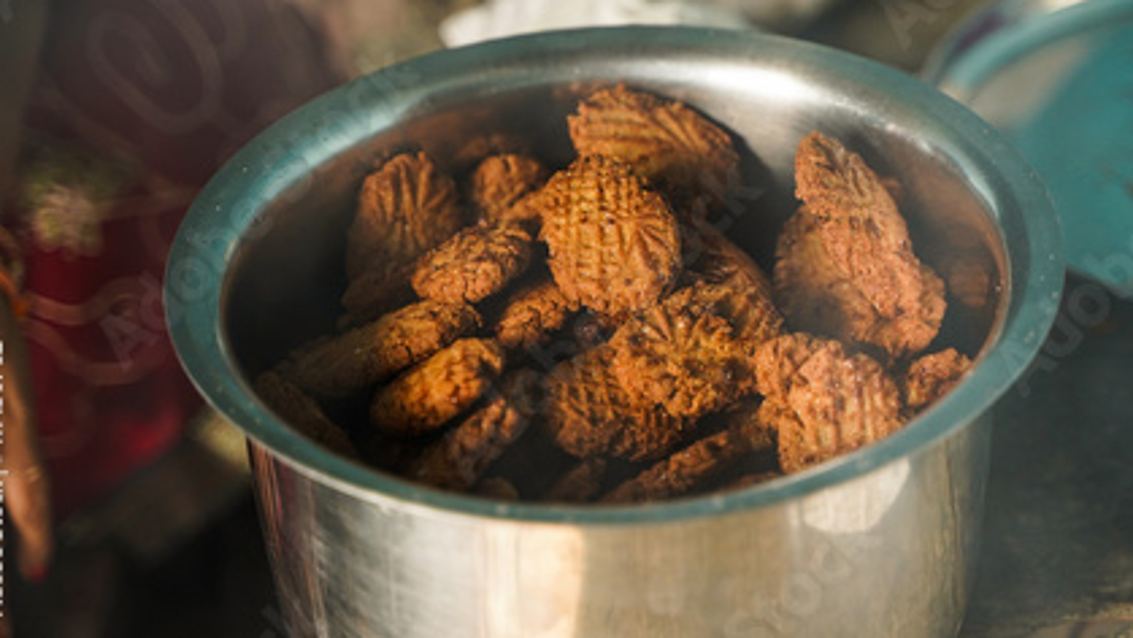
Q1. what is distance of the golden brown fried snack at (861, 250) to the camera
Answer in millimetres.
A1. About 505 millimeters.

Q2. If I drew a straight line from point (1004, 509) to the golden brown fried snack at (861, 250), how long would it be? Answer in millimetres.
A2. About 111 millimeters.

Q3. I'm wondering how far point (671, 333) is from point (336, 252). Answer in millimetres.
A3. About 110 millimeters.

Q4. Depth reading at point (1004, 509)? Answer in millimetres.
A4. About 565 millimeters.

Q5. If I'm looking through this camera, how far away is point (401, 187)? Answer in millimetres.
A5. About 523 millimeters.

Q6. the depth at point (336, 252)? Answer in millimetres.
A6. About 536 millimeters.

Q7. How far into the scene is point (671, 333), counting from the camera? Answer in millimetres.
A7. About 486 millimeters.

